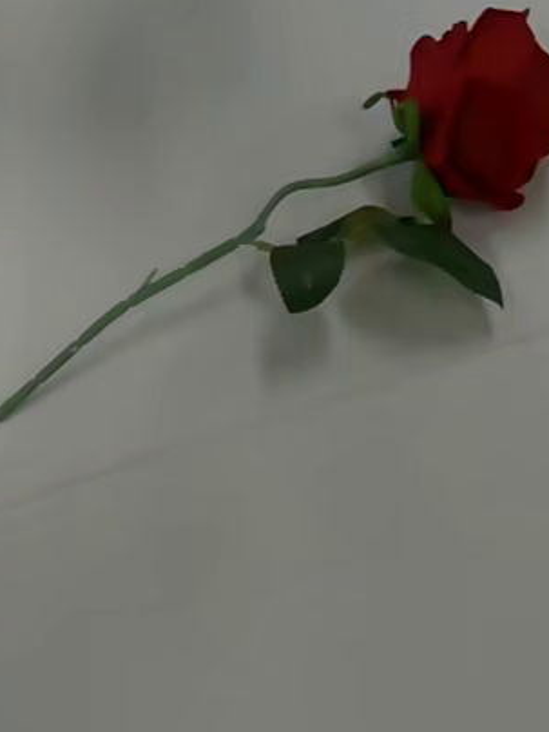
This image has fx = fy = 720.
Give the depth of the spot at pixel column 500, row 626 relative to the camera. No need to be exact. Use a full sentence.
The z-distance from the camera to the spot at pixel column 500, row 626 is 264 mm.
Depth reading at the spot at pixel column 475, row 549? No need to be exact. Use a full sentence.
The distance from the camera to the spot at pixel column 475, row 549 is 279 mm.
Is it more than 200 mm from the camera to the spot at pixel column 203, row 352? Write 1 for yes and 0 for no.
1
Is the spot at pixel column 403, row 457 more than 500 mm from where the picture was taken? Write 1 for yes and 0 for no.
0
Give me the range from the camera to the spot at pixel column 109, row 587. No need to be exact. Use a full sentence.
Looking through the camera, the spot at pixel column 109, row 587 is about 310 mm away.
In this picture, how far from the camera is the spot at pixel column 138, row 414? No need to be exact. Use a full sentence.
The spot at pixel column 138, row 414 is at a depth of 348 mm.
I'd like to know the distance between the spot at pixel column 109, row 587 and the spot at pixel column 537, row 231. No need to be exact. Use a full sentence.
The spot at pixel column 109, row 587 and the spot at pixel column 537, row 231 sit about 250 mm from each other.
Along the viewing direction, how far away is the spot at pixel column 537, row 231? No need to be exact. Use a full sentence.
From where the picture was taken, the spot at pixel column 537, row 231 is about 336 mm away.
